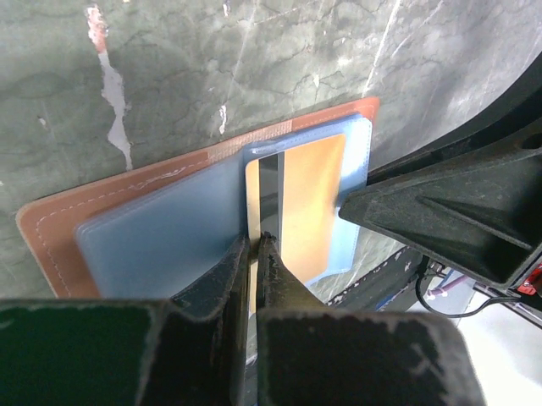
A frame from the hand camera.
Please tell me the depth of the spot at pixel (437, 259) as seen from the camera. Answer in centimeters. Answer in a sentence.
Measured from the camera, the spot at pixel (437, 259) is 15.4 cm away.
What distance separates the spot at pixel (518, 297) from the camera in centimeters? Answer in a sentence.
From the viewpoint of this photo, the spot at pixel (518, 297) is 34.0 cm away.
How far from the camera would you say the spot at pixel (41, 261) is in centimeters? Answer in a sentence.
The camera sees the spot at pixel (41, 261) at a depth of 10.1 cm.
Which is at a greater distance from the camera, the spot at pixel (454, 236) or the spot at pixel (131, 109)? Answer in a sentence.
Between the spot at pixel (131, 109) and the spot at pixel (454, 236), the one that lies farther from the camera is the spot at pixel (454, 236).
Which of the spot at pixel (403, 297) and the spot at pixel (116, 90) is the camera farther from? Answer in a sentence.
Between the spot at pixel (116, 90) and the spot at pixel (403, 297), the one that lies farther from the camera is the spot at pixel (403, 297).
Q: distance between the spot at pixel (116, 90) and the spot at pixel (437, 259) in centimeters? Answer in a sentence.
The segment joining the spot at pixel (116, 90) and the spot at pixel (437, 259) has a length of 14.8 cm.
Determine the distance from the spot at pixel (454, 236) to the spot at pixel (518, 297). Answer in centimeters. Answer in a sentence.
The spot at pixel (454, 236) and the spot at pixel (518, 297) sit about 26.6 cm from each other.
